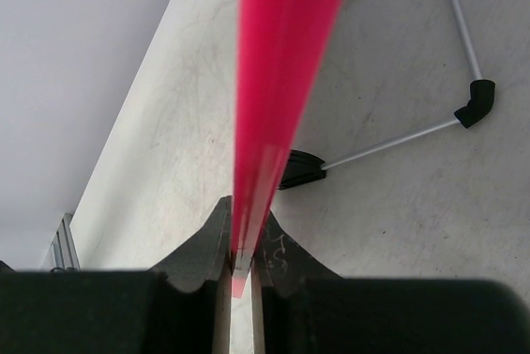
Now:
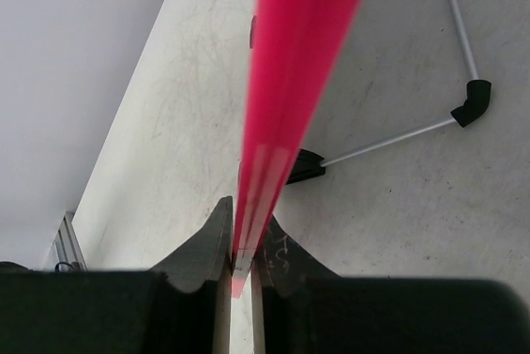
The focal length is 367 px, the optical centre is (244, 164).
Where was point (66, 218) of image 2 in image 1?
[64, 220]
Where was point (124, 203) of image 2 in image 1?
[120, 212]
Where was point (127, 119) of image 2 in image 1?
[126, 125]
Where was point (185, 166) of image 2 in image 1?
[180, 181]
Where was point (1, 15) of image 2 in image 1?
[3, 17]
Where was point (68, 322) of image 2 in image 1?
on the gripper
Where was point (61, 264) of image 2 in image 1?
[56, 269]
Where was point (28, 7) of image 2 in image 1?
[31, 10]
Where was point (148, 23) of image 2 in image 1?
[152, 27]
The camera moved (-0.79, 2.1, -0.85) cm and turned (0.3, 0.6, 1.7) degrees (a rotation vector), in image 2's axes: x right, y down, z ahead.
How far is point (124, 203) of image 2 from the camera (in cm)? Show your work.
In image 1: (120, 212)
Lens distortion: small
Without the rotation = (120, 212) rotated by (-0.3, -0.6, -1.7) degrees = (117, 218)
Disparity in y = 218 - 203 = 15 px
Pixels from centre = 218 - 164 = 54 px
Depth = (focal length * move down - pixels from centre * move ahead) / disparity = (367 * 2.1 - 54 * (-0.85)) / 15 = (770.7 - (-45.9)) / 15 = 816.6 / 15 = 54.4 cm
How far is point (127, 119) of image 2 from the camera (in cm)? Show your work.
In image 1: (126, 125)
Lens distortion: small
Without the rotation = (126, 125) rotated by (-0.3, -0.6, -1.7) degrees = (121, 130)
Disparity in y = 130 - 119 = 11 px
Pixels from centre = 130 - 164 = -34 px
Depth = (focal length * move down - pixels from centre * move ahead) / disparity = (367 * 2.1 - (-34) * (-0.85)) / 11 = (770.7 - 28.9) / 11 = 741.8 / 11 = 67.4 cm
